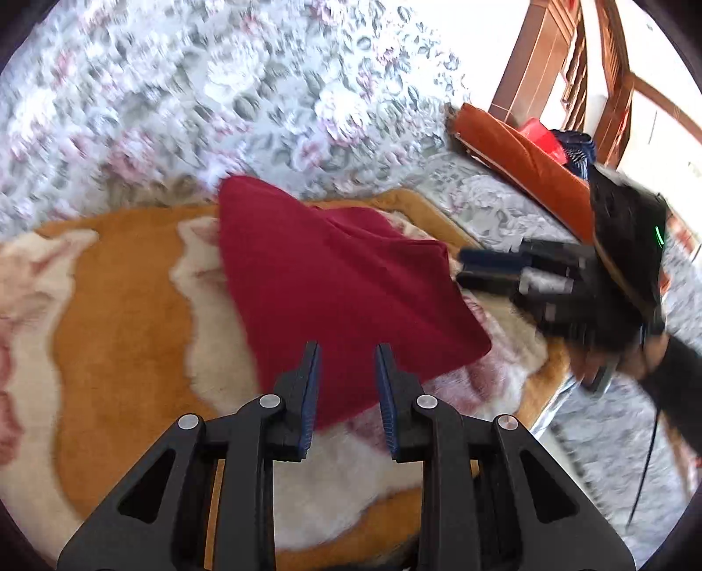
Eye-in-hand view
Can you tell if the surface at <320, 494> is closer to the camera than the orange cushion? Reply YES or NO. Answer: YES
